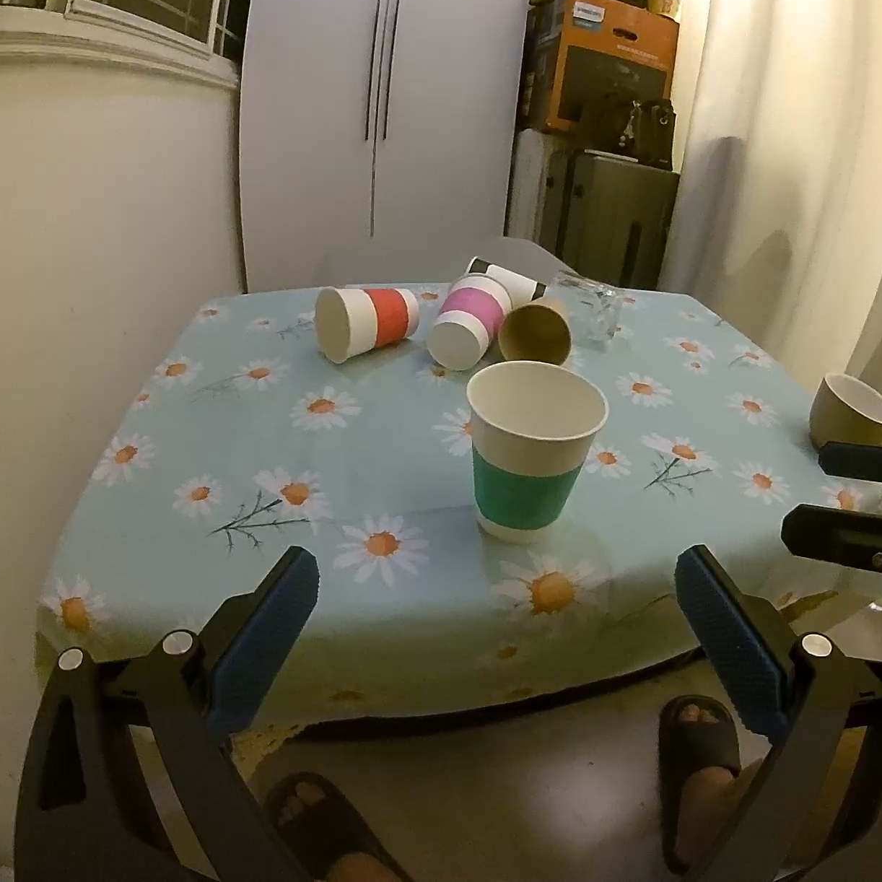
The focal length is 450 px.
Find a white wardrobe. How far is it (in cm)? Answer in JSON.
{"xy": [382, 59], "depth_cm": 109.1}
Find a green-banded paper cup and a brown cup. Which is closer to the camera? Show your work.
Green-banded paper cup: pixel (538, 414), depth ≈ 26.1 cm
Brown cup: pixel (534, 333), depth ≈ 43.6 cm
Compare the depths: 26.1 < 43.6
Closer: green-banded paper cup
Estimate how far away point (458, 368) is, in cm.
42.1
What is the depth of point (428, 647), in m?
0.225
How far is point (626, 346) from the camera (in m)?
0.513
